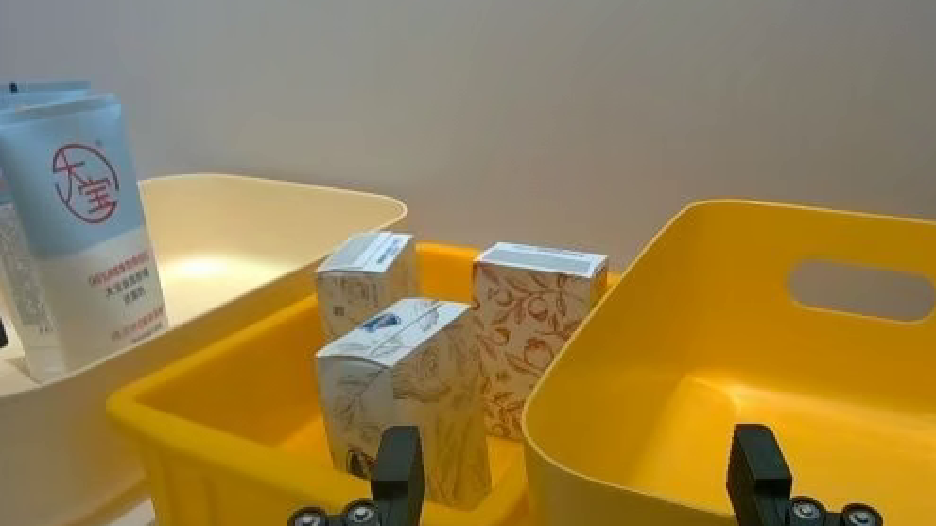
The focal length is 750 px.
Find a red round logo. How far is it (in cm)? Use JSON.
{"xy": [86, 178], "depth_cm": 35.0}
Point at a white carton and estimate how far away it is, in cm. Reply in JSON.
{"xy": [405, 368], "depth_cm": 27.0}
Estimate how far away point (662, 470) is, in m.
0.393
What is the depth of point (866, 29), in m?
0.418
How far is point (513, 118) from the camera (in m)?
0.523
